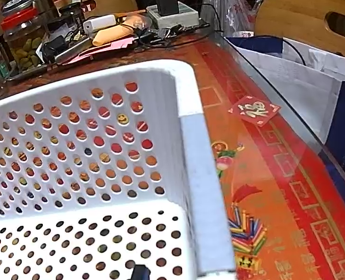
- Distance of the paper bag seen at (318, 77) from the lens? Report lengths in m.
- 0.430 m
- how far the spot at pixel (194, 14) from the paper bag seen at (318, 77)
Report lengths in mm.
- 333 mm
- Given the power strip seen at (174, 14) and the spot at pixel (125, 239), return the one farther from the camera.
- the power strip seen at (174, 14)
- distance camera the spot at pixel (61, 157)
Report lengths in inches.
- 8.6 in
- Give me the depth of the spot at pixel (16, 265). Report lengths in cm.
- 20.8 cm
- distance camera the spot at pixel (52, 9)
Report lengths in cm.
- 63.4 cm
